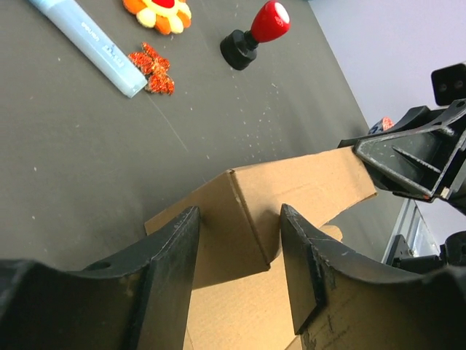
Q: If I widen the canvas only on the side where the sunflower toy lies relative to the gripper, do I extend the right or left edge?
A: left
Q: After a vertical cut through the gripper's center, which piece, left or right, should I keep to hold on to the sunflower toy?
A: left
